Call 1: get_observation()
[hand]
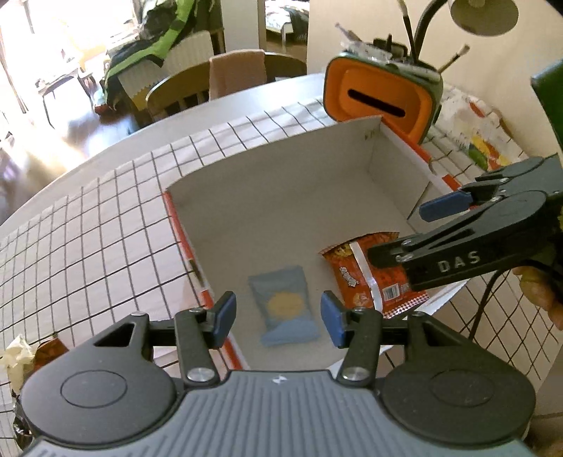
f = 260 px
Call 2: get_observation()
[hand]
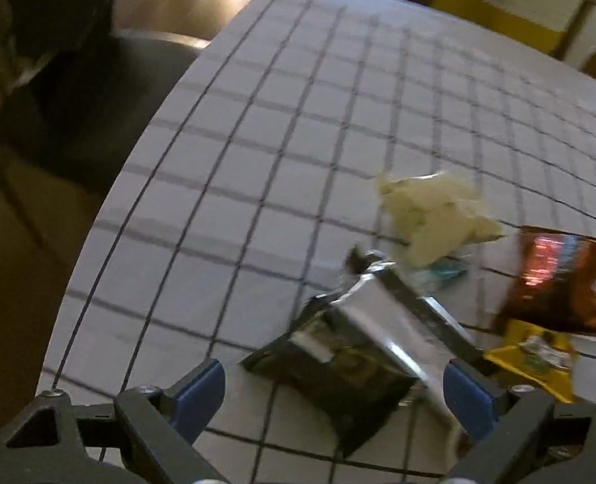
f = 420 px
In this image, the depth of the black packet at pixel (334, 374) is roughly 19.4 cm.
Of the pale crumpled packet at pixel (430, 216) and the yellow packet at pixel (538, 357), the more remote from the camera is the pale crumpled packet.
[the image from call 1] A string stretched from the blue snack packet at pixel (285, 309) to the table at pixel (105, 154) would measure 46.1 cm.
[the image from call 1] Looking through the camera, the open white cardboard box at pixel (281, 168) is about 29.8 cm away.
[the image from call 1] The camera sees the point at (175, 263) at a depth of 31.1 cm.
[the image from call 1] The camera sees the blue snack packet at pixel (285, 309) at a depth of 27.1 cm.
